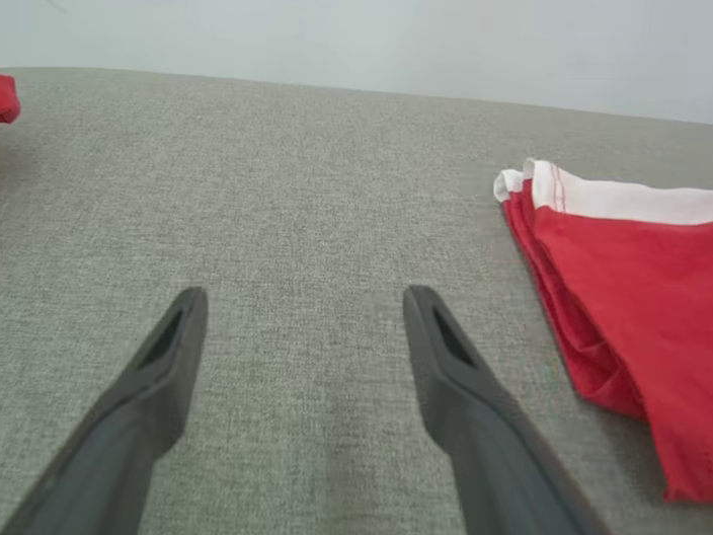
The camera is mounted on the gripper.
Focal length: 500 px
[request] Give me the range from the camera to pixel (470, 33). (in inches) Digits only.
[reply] 21.1
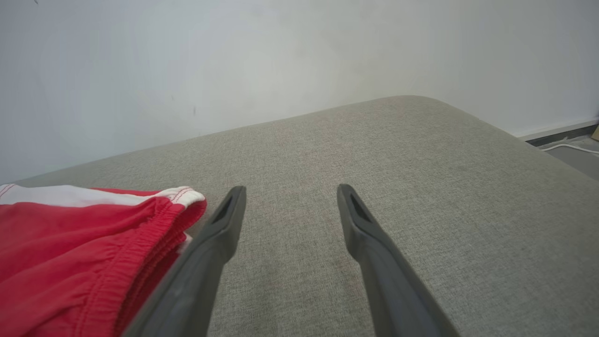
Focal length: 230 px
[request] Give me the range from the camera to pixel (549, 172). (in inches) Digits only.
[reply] 7.9
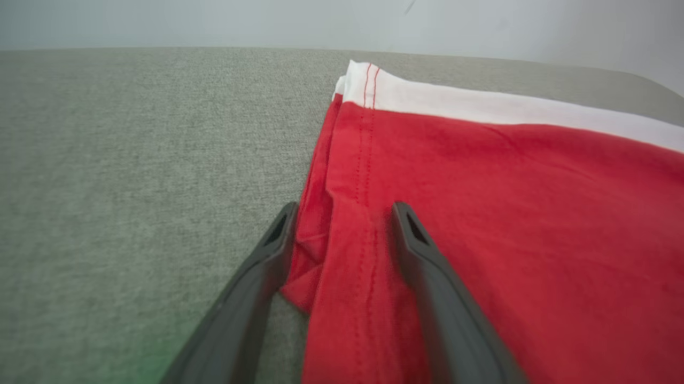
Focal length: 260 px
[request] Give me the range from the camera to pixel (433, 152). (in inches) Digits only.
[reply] 5.4
